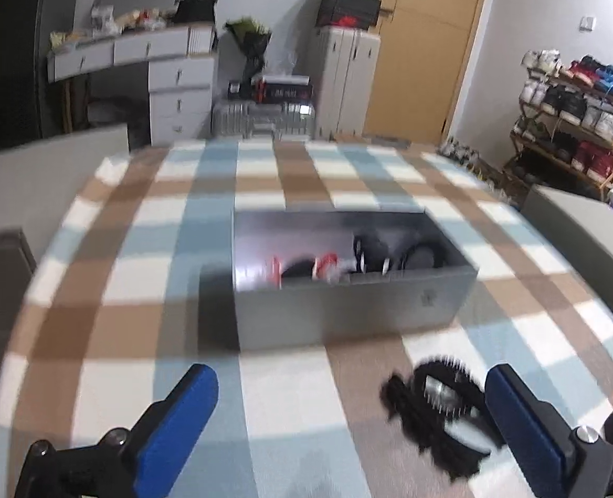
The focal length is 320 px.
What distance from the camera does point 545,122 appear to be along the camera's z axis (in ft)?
4.335

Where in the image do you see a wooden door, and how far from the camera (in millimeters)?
[424, 25], 1770 millimeters

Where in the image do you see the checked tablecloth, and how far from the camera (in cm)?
(298,445), 16.8 cm

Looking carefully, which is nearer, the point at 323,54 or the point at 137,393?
the point at 137,393

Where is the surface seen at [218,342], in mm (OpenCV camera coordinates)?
(-67, 68, 227)

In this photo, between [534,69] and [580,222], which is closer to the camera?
[580,222]

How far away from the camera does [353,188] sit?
18.30 inches

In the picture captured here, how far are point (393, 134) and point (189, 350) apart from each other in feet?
7.841

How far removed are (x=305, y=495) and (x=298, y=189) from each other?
37.3cm

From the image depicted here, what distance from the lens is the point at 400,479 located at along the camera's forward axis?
5.90 inches

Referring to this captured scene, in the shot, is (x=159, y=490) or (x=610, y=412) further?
(x=610, y=412)

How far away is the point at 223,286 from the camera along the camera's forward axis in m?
0.277

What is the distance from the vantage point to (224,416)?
0.180 meters

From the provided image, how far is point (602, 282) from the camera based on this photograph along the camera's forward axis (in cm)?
33.3

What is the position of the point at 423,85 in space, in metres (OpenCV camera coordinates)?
(0.815, -1.239, 2.066)

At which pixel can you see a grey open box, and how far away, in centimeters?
(351,304), 21.0 centimeters

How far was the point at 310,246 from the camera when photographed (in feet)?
0.967

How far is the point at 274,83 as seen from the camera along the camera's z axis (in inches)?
51.09

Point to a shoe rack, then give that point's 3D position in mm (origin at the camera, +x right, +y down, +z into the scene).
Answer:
[577, 120], at (1193, -639, 1002)

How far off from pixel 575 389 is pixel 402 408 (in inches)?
7.24

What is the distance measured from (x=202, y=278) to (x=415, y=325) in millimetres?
189
